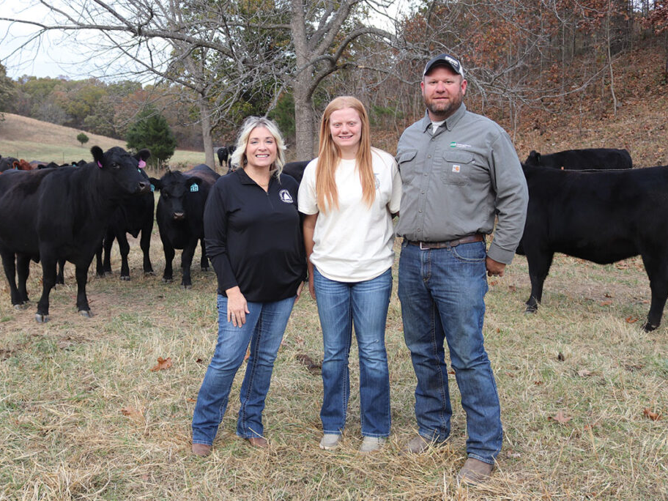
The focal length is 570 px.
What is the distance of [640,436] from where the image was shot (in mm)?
3819

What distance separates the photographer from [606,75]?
2612 cm

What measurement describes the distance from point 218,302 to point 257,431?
0.96m

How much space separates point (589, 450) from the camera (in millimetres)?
3686

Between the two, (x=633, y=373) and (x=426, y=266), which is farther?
(x=633, y=373)

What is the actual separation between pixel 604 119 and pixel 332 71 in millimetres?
15300

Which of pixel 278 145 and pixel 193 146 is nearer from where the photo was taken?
pixel 278 145

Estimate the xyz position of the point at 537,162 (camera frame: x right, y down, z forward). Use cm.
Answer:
(346, -149, 960)

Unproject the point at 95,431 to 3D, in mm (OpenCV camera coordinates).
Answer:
(-1678, 1271, 4008)

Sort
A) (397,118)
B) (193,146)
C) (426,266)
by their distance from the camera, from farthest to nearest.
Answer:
(193,146), (397,118), (426,266)

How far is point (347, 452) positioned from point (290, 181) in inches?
70.9

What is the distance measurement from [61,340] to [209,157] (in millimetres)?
17193

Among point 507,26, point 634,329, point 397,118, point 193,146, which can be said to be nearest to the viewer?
point 634,329

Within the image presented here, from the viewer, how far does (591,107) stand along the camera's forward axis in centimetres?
2420

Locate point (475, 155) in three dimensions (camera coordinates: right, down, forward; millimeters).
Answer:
(804, -538, 3201)

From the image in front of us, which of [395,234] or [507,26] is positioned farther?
[507,26]

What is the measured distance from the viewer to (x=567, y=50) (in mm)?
30231

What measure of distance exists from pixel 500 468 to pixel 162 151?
2913 centimetres

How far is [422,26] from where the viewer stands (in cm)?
1241

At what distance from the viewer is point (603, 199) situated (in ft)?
22.5

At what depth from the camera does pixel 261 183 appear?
3.60 metres

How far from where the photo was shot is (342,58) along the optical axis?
646 inches

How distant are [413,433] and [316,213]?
169 cm
